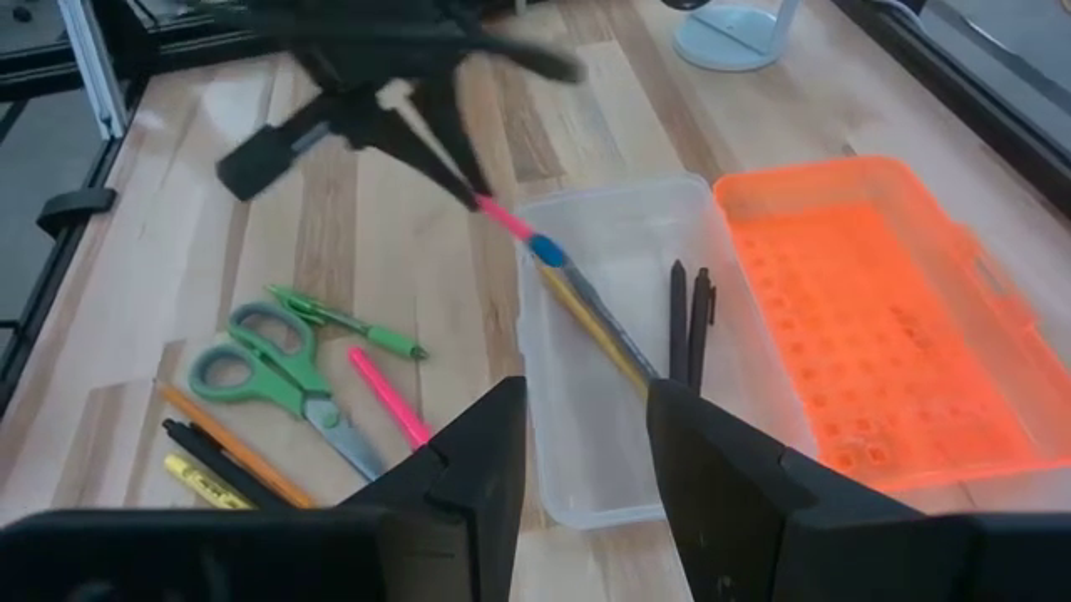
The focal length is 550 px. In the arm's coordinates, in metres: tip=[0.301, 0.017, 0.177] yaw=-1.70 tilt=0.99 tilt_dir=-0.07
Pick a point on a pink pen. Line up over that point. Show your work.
Pink pen: pixel (414, 428)
Spot straight below the gripper: (591, 578)
Offset right in the picture ≈ -0.097 m
Offset up in the picture ≈ 0.078 m
Picture right, in the arm's axes = (cos(yaw), sin(yaw)) = (cos(-1.70), sin(-1.70)) = (-0.129, -0.992)
Picture up, in the arm's axes = (-sin(yaw), cos(yaw)) = (0.992, -0.129)
Move = offset right × picture right + offset up × picture up = -0.097 × (-0.129, -0.992) + 0.078 × (0.992, -0.129) = (0.090, 0.086) m
New position = tip + move = (0.301, 0.017) + (0.090, 0.086) = (0.391, 0.103) m
Distance to move = √(0.090² + 0.086²) = 0.124 m
Lined up already (within 0.02 m)? 0.124 ≥ 0.02, so no
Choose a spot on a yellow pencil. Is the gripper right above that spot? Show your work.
Yellow pencil: pixel (559, 286)
Spot straight below the gripper: (591, 578)
Offset right in the picture ≈ -0.011 m
Offset up in the picture ≈ 0.173 m
Picture right, in the arm's axes = (cos(yaw), sin(yaw)) = (cos(-1.70), sin(-1.70)) = (-0.129, -0.992)
Picture up, in the arm's axes = (-sin(yaw), cos(yaw)) = (0.992, -0.129)
Move = offset right × picture right + offset up × picture up = -0.011 × (-0.129, -0.992) + 0.173 × (0.992, -0.129) = (0.173, -0.011) m
New position = tip + move = (0.301, 0.017) + (0.173, -0.011) = (0.474, 0.006) m
Distance to move = √(0.173² + (-0.011)²) = 0.173 m
Lined up (within 0.02 m)? 0.173 ≥ 0.02, so no
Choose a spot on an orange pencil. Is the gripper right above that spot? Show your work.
Orange pencil: pixel (251, 460)
Spot straight below the gripper: (591, 578)
Offset right in the picture ≈ -0.193 m
Offset up in the picture ≈ 0.063 m
Picture right, in the arm's axes = (cos(yaw), sin(yaw)) = (cos(-1.70), sin(-1.70)) = (-0.129, -0.992)
Picture up, in the arm's axes = (-sin(yaw), cos(yaw)) = (0.992, -0.129)
Move = offset right × picture right + offset up × picture up = -0.193 × (-0.129, -0.992) + 0.063 × (0.992, -0.129) = (0.087, 0.183) m
New position = tip + move = (0.301, 0.017) + (0.087, 0.183) = (0.388, 0.200) m
Distance to move = √(0.087² + 0.183²) = 0.203 m
Lined up (within 0.02 m)? 0.203 ≥ 0.02, so no
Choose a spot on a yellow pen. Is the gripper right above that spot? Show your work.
Yellow pen: pixel (198, 482)
Spot straight below the gripper: (591, 578)
Offset right in the picture ≈ -0.219 m
Offset up in the picture ≈ 0.050 m
Picture right, in the arm's axes = (cos(yaw), sin(yaw)) = (cos(-1.70), sin(-1.70)) = (-0.129, -0.992)
Picture up, in the arm's axes = (-sin(yaw), cos(yaw)) = (0.992, -0.129)
Move = offset right × picture right + offset up × picture up = -0.219 × (-0.129, -0.992) + 0.050 × (0.992, -0.129) = (0.078, 0.211) m
New position = tip + move = (0.301, 0.017) + (0.078, 0.211) = (0.379, 0.228) m
Distance to move = √(0.078² + 0.211²) = 0.225 m
Lined up (within 0.02 m)? 0.225 ≥ 0.02, so no
